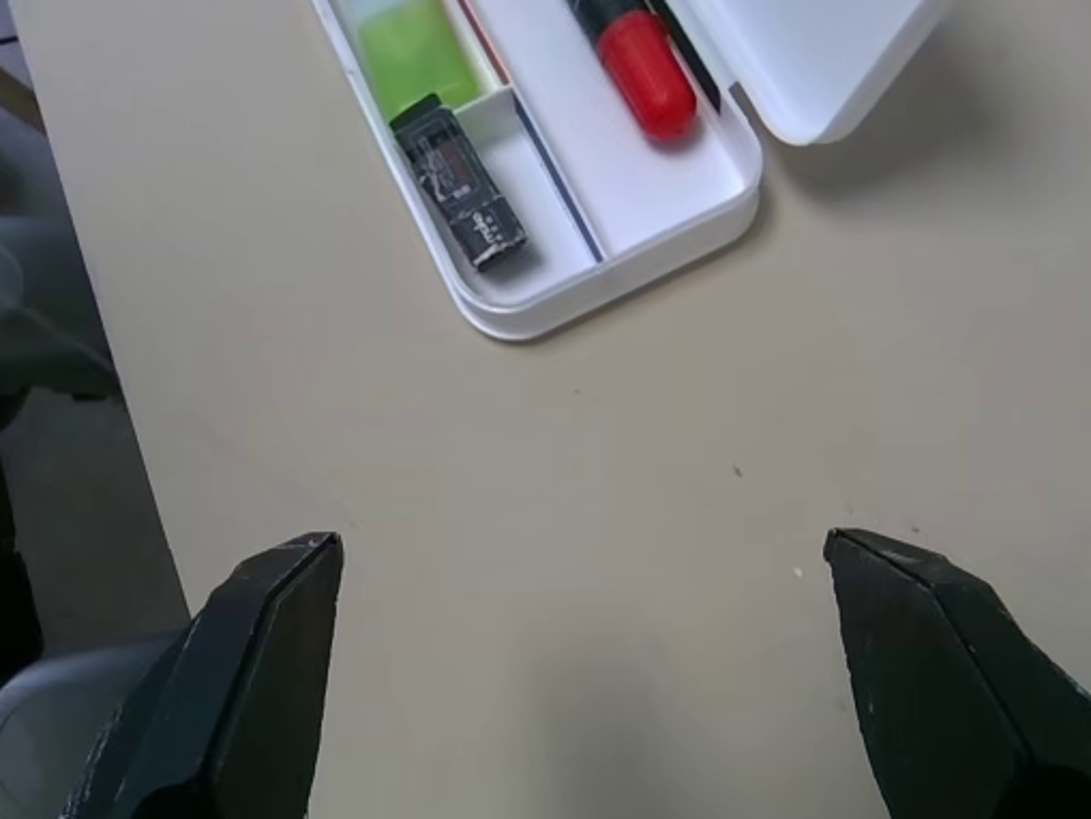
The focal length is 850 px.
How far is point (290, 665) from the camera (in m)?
0.098
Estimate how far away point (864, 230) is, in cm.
21.4
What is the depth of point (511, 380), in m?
0.221
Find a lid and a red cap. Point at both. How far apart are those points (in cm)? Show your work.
Lid: pixel (813, 63), depth ~ 19.6 cm
Red cap: pixel (635, 54), depth ~ 22.2 cm
Difference in the image plane ~ 4.1 cm
Depth difference = 22.2 - 19.6 = 2.6 cm
Distance = sqrt(difference in the image plane**2 + depth difference**2) = sqrt(4.1**2 + 2.6**2) = 4.9 cm
